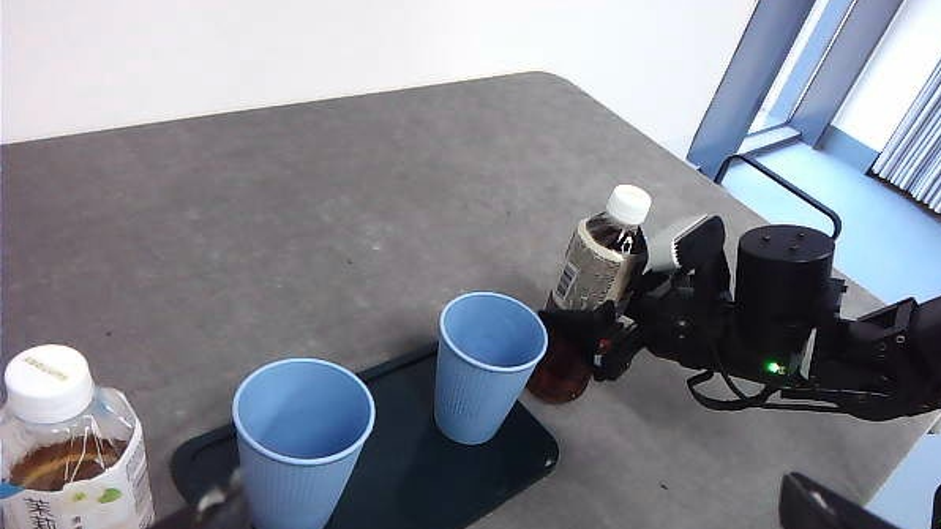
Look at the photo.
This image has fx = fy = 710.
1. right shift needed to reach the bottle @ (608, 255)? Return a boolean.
True
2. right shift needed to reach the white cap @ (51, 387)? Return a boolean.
False
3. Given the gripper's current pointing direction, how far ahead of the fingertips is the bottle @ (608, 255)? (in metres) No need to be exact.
~0.42m.
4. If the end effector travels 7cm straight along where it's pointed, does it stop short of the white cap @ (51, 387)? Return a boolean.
True
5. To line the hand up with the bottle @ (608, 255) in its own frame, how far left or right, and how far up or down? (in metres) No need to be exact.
0.07m to the right, 0.07m down.
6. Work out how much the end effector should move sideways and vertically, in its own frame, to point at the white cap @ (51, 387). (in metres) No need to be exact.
0.19m to the left, 0.06m down.
